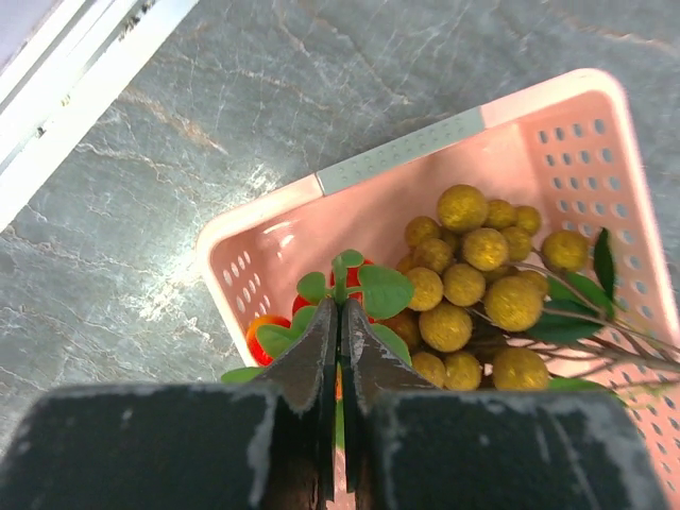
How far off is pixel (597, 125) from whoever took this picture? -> 20.1 cm
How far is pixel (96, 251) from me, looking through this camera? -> 26.2 cm
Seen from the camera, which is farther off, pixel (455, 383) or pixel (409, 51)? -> pixel (409, 51)
